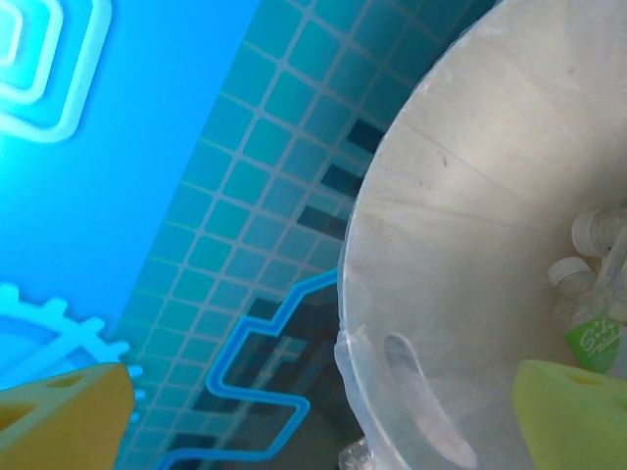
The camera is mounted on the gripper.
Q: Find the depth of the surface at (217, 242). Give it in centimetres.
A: It's about 34 cm away.
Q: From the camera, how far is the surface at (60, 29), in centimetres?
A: Somewhere near 23 cm.
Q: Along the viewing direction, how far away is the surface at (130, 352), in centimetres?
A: Maybe 37 cm.
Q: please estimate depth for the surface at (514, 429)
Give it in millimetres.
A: The camera is 230 mm from the surface at (514, 429).
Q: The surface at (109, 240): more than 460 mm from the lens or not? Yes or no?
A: No
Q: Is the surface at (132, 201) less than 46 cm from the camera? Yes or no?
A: Yes
